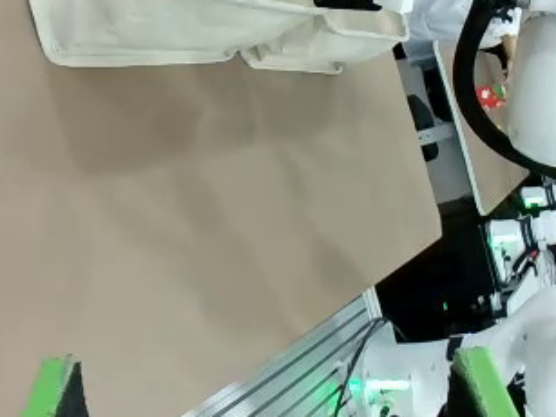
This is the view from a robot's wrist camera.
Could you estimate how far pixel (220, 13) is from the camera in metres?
about 0.515 metres

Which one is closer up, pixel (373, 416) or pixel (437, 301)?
pixel (373, 416)

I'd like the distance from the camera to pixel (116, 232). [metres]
about 0.528 metres

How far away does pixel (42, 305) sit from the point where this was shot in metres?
about 0.450 metres

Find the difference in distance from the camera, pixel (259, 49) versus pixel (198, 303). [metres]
about 0.167 metres

